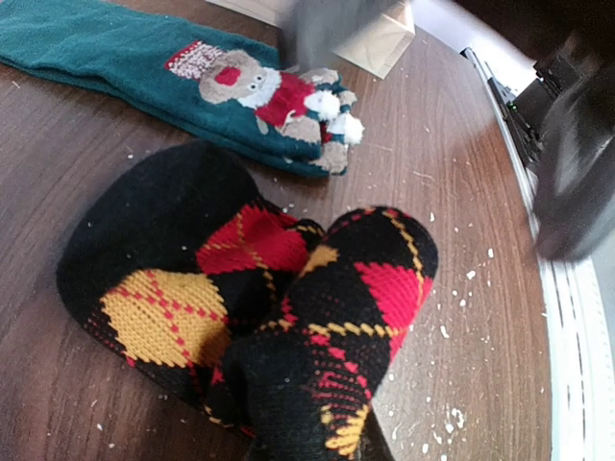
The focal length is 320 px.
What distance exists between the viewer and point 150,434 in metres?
0.079

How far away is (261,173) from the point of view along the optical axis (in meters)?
0.143

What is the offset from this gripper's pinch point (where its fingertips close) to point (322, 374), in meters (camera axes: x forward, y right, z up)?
(-0.030, 0.000, 0.024)

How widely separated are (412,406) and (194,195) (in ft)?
0.393

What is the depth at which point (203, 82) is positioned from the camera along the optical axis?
140 mm

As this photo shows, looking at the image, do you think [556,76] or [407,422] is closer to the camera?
[407,422]

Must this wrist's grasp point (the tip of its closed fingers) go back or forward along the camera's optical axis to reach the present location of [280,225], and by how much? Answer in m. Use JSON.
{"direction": "forward", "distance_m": 0.023}

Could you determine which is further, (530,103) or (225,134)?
(530,103)

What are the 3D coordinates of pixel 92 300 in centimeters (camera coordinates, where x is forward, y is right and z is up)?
(6.8, -5.7, -1.5)

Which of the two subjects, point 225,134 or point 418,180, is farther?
point 418,180

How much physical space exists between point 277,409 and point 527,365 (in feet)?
0.585

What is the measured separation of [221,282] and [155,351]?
0.028 m

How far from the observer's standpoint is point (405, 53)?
0.978 ft

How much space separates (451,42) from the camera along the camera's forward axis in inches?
18.62

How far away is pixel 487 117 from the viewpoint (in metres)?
0.314

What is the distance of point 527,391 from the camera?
0.152m

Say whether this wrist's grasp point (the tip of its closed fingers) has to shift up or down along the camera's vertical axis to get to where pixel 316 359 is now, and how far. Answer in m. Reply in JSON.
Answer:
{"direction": "up", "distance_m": 0.027}

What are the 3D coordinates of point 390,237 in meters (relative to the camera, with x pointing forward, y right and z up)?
(0.083, 0.019, 0.001)

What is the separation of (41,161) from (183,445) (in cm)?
12.2

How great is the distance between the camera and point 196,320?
3.12 inches

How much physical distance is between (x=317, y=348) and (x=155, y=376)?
4.4cm

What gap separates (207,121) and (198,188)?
0.045 metres

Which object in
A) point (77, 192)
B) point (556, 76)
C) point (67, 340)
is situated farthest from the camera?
point (556, 76)

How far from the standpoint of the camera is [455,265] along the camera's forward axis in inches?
6.71

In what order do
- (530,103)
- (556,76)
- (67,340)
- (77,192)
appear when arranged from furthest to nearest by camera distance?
(530,103)
(556,76)
(77,192)
(67,340)

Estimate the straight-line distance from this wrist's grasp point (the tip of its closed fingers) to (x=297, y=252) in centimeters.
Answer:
5.0

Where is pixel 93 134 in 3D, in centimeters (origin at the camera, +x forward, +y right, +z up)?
(11.4, -9.8, 4.6)
